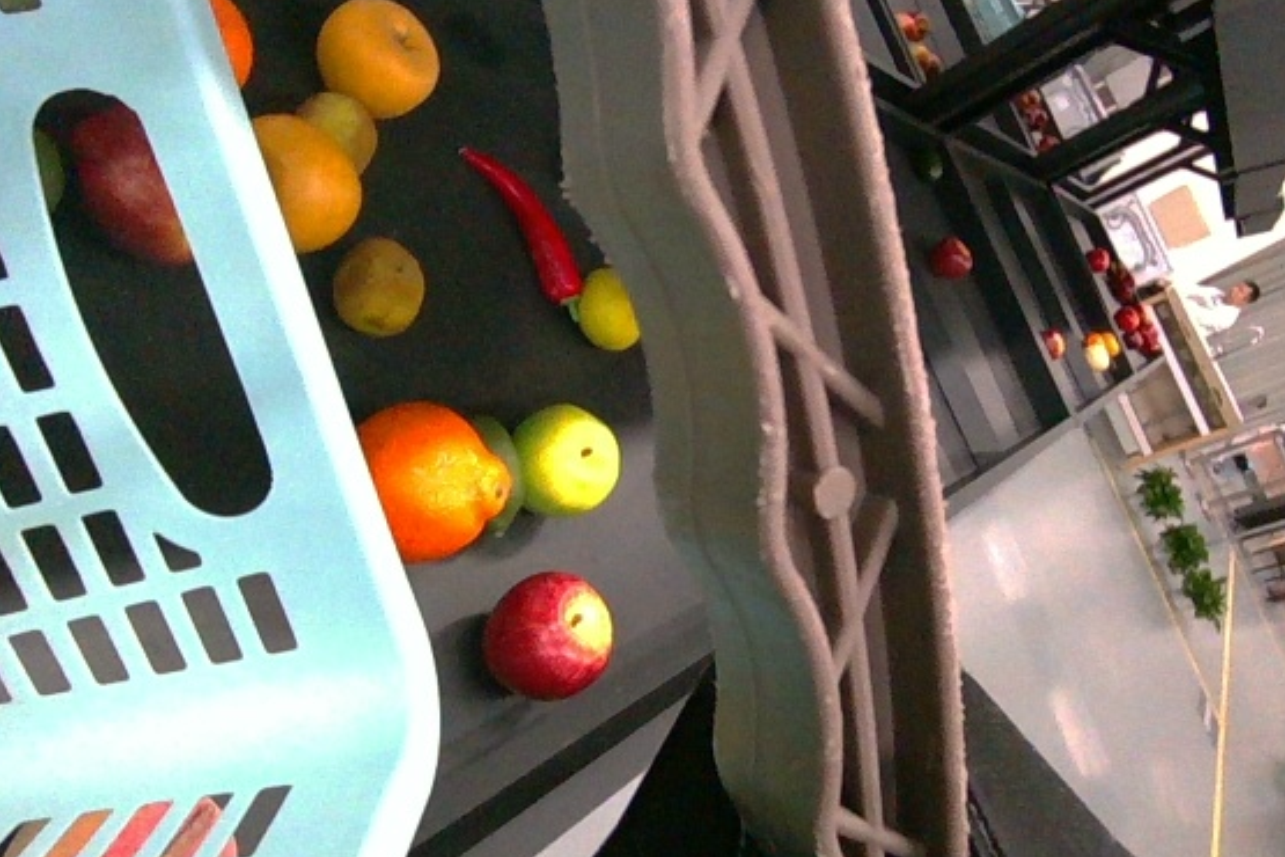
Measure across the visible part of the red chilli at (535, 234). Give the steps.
True size ≈ 13.3 cm
Edge pixels: (490, 159), (575, 300)
Size in pixels = sqrt((575 - 490)^2 + (300 - 159)^2) = 165 px
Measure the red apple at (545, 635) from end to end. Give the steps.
True size ≈ 7.7 cm
Edge pixels: (485, 635), (612, 635)
Size in pixels = 612 - 485 = 127 px
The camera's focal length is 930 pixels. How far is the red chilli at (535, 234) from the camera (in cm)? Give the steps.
Distance from the camera = focal length * true size / size in pixels = 930 * 13.3 / 165 = 75.0 cm
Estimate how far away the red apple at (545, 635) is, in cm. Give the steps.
Distance from the camera = focal length * true size / size in pixels = 930 * 7.7 / 127 = 56.4 cm
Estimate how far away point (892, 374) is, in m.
0.067
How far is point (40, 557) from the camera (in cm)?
24.6
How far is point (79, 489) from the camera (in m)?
0.215
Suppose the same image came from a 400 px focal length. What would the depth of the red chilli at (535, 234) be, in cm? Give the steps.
Distance from the camera = focal length * true size / size in pixels = 400 * 13.3 / 165 = 32.2 cm
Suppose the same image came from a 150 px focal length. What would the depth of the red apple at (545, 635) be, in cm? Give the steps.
Distance from the camera = focal length * true size / size in pixels = 150 * 7.7 / 127 = 9.1 cm
